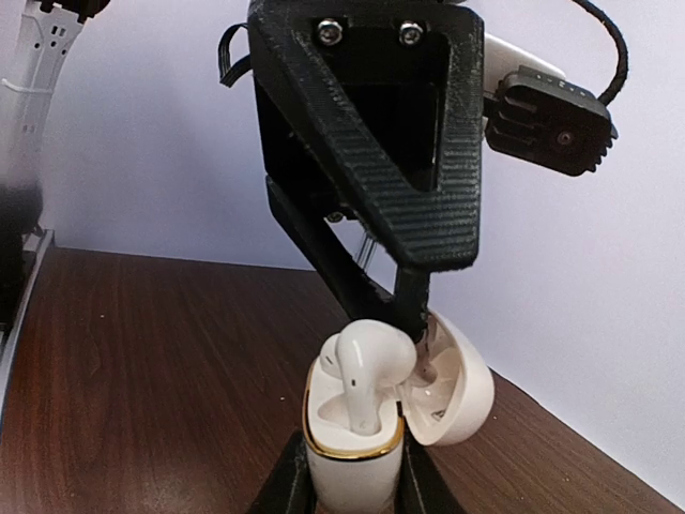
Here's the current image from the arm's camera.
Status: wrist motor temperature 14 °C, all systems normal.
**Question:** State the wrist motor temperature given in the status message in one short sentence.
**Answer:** The wrist motor temperature is 14 °C.

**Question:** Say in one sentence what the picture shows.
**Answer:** The picture shows a black robotic gripper at an open white earbud case held by dark fingers above a brown wood-grain table.

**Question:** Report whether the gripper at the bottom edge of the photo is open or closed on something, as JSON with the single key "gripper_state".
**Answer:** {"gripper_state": "closed on an object"}

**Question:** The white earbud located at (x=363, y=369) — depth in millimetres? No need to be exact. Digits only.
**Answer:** 68

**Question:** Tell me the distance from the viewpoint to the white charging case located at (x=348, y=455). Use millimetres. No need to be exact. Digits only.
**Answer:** 63

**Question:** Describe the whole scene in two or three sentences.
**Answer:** A black robotic gripper reaches down toward an open white earbud case with a gold-coloured rim, which is held between dark fingers at the bottom of the view. At least one white earbud sits in the case. Behind them are a dark brown wood-grain surface and a plain pale wall, with part of another robot arm at the left edge.

